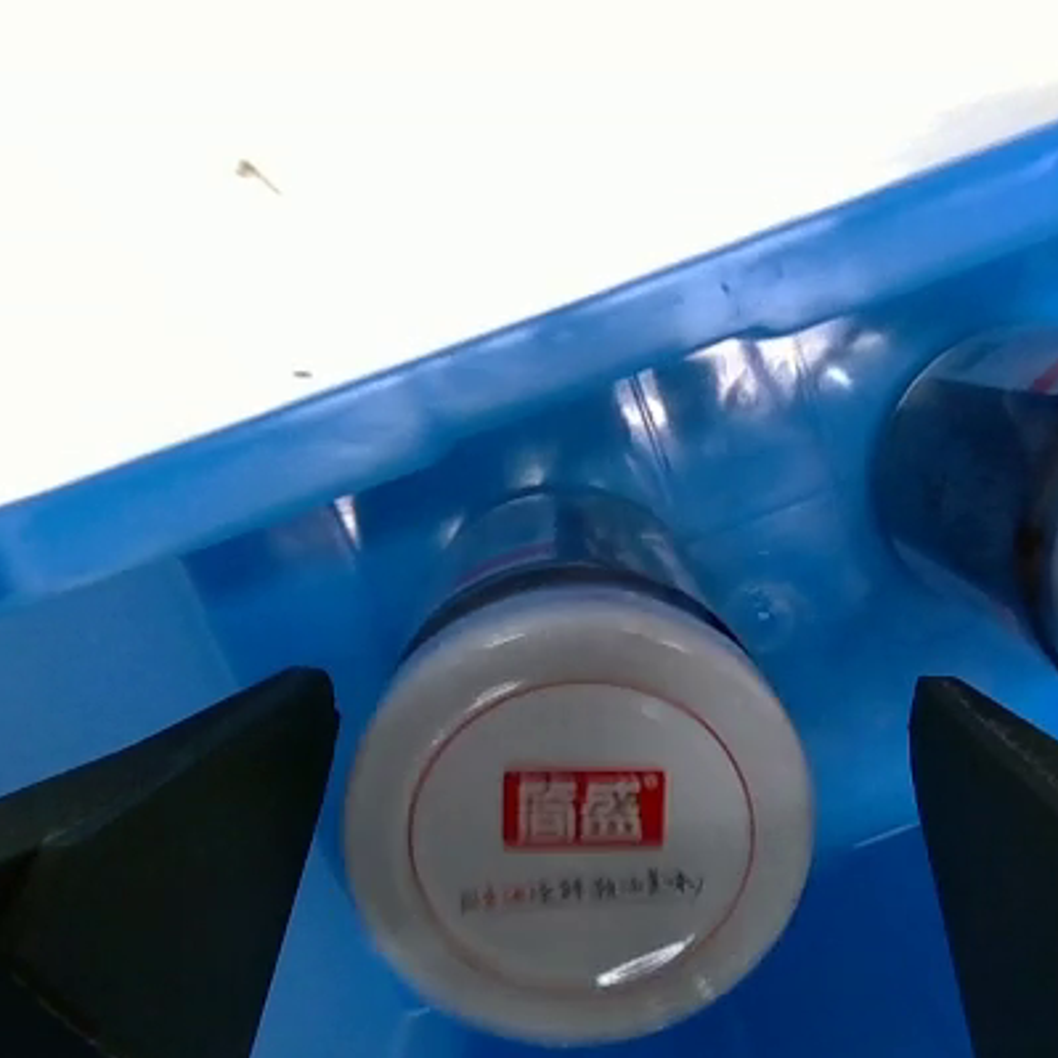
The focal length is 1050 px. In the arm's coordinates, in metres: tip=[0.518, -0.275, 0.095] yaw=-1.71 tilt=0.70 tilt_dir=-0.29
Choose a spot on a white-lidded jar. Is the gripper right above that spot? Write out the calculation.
White-lidded jar: at (582, 810)
Going straight down, the gripper lands at: (616, 697)
Gap right in the picture ≈ -0.006 m
Gap up in the picture ≈ -0.008 m
Picture right, in the arm's axes = (cos(yaw), sin(yaw)) = (cos(-1.71), sin(-1.71)) = (-0.139, -0.990)
Picture up, in the arm's axes = (-sin(yaw), cos(yaw)) = (0.990, -0.139)
Move = gap right * picture right + gap up * picture up = -0.006 * (-0.139, -0.990) + (-0.008) * (0.990, -0.139) = (-0.007, 0.007) m
Goal = tip + move = (0.518, -0.275) + (-0.007, 0.007) = (0.511, -0.268) m
Distance to move = sqrt((-0.007)^2 + 0.007^2) = 0.010 m
Lined up (within 0.02 m)? 0.010 < 0.02, so yes
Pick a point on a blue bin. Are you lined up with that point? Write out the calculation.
Blue bin: at (258, 510)
Going straight down, the gripper lands at: (616, 697)
Gap right in the picture ≈ -0.041 m
Gap up in the picture ≈ 0.031 m
Picture right, in the arm's axes = (cos(yaw), sin(yaw)) = (cos(-1.71), sin(-1.71)) = (-0.139, -0.990)
Picture up, in the arm's axes = (-sin(yaw), cos(yaw)) = (0.990, -0.139)
Move = gap right * picture right + gap up * picture up = -0.041 * (-0.139, -0.990) + 0.031 * (0.990, -0.139) = (0.036, 0.036) m
Goal = tip + move = (0.518, -0.275) + (0.036, 0.036) = (0.554, -0.239) m
Distance to move = sqrt(0.036^2 + 0.036^2) = 0.051 m
Lined up (within 0.02 m)? 0.051 >= 0.02, so no
